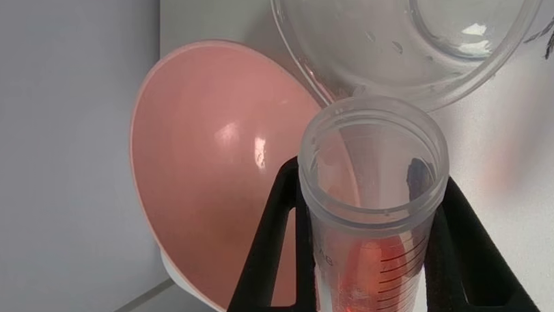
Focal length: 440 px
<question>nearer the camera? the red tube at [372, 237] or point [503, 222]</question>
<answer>Going with the red tube at [372, 237].</answer>
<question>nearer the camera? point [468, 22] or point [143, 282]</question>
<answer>Going with point [468, 22].</answer>
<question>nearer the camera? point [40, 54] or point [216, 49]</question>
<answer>Going with point [216, 49].</answer>
